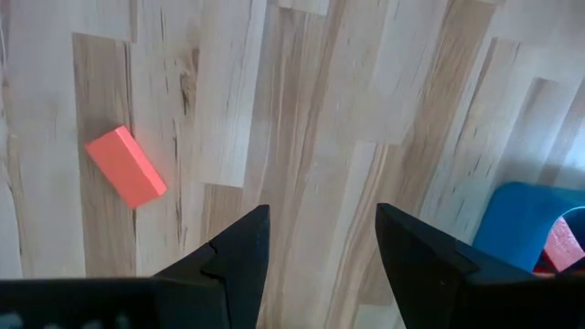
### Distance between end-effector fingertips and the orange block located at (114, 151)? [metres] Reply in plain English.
About 0.188 m from the orange block located at (114, 151).

